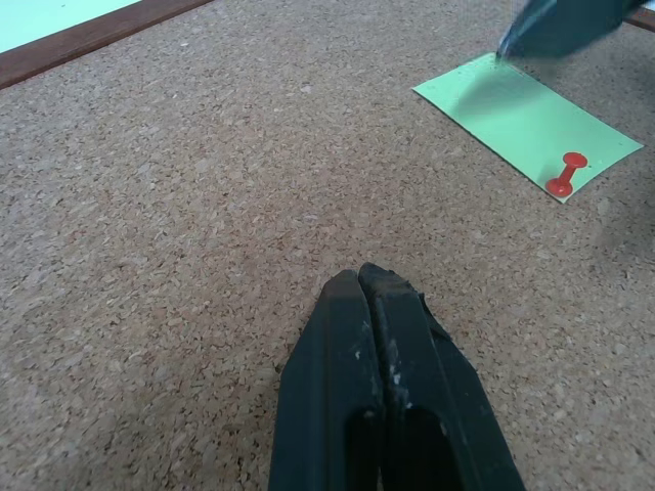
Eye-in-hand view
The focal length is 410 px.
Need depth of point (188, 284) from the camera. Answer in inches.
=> 4.1 inches
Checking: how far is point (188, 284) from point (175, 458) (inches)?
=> 1.6 inches
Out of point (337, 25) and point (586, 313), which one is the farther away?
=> Point (337, 25)
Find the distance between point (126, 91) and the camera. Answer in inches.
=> 5.8 inches
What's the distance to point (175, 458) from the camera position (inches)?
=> 3.2 inches
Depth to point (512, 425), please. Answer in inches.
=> 3.5 inches
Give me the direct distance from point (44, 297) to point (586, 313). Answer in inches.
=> 5.5 inches
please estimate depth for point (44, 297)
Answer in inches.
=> 3.9 inches
